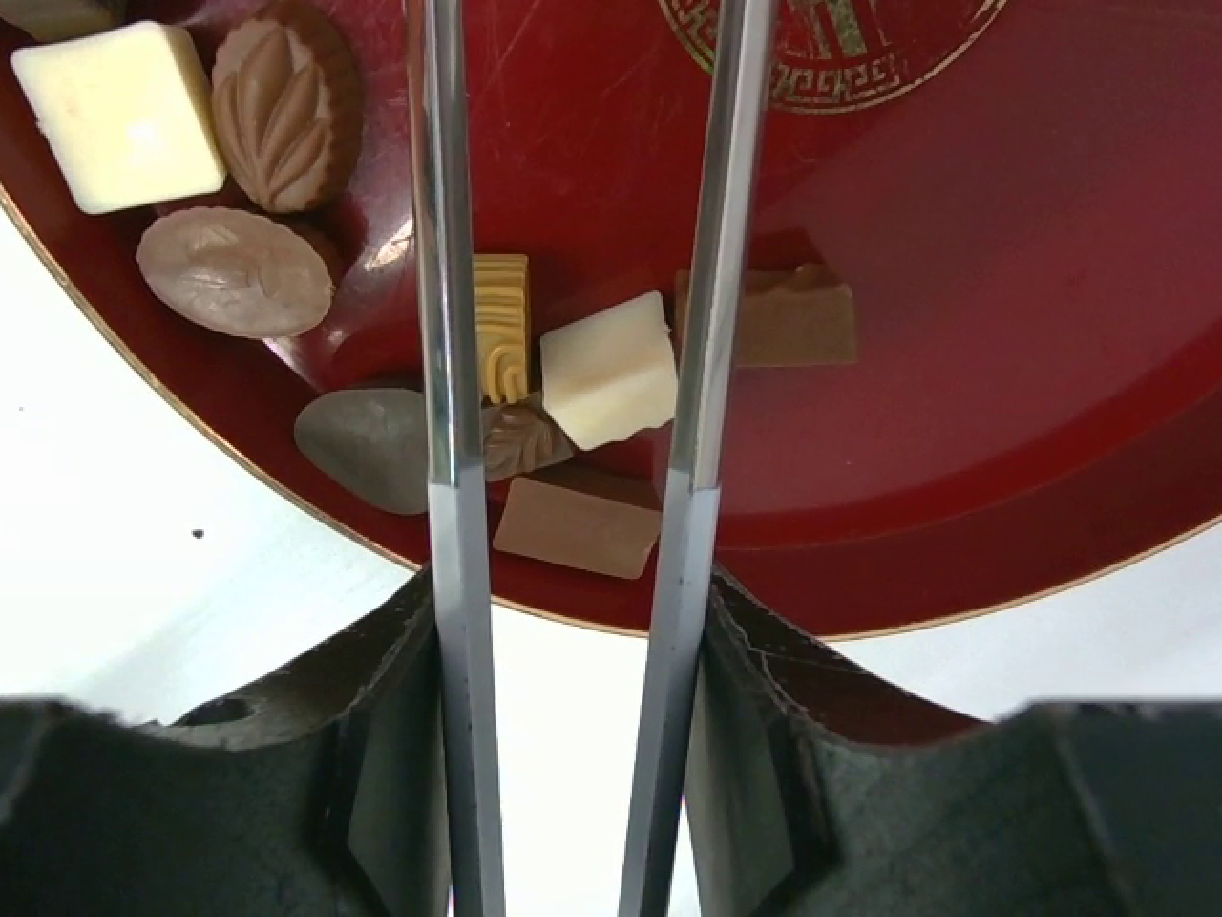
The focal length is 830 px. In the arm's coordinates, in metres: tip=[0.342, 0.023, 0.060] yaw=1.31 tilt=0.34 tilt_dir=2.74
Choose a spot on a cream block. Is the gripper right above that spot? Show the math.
Cream block: at (115, 85)
Spot straight below the gripper: (565, 458)
Offset right in the image ≈ -0.074 m
Offset up in the image ≈ 0.075 m
Image right, in the arm's axes = (cos(yaw), sin(yaw)) = (cos(1.31), sin(1.31)) = (0.258, 0.966)
Image up, in the arm's axes = (-sin(yaw), cos(yaw)) = (-0.966, 0.258)
Move = offset right × image right + offset up × image up = -0.074 × (0.258, 0.966) + 0.075 × (-0.966, 0.258) = (-0.092, -0.052) m
Goal = tip + move = (0.342, 0.023) + (-0.092, -0.052) = (0.250, -0.029) m
Length of the move = √((-0.092)² + (-0.052)²) = 0.106 m
Lined up (within 0.02 m)? 0.106 ≥ 0.02, so no
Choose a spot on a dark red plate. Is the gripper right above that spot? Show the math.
Dark red plate: at (1081, 176)
Spot straight below the gripper: (565, 458)
Offset right in the image ≈ 0.104 m
Offset up in the image ≈ 0.055 m
Image right, in the arm's axes = (cos(yaw), sin(yaw)) = (cos(1.31), sin(1.31)) = (0.258, 0.966)
Image up, in the arm's axes = (-sin(yaw), cos(yaw)) = (-0.966, 0.258)
Move = offset right × image right + offset up × image up = 0.104 × (0.258, 0.966) + 0.055 × (-0.966, 0.258) = (-0.026, 0.115) m
Goal = tip + move = (0.342, 0.023) + (-0.026, 0.115) = (0.316, 0.138) m
Length of the move = √((-0.026)² + 0.115²) = 0.118 m
Lined up (within 0.02 m)? 0.118 ≥ 0.02, so no
